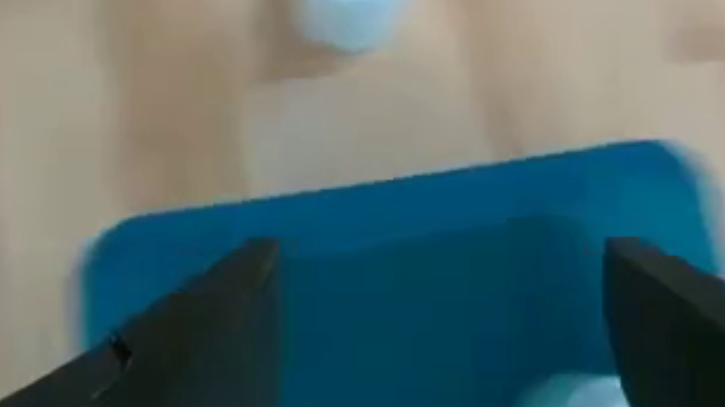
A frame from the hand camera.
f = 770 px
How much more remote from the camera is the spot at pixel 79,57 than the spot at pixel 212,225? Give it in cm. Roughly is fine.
7cm
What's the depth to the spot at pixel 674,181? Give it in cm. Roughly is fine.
23cm
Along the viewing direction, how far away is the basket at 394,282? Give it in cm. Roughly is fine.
28cm
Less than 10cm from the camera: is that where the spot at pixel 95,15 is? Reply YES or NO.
NO
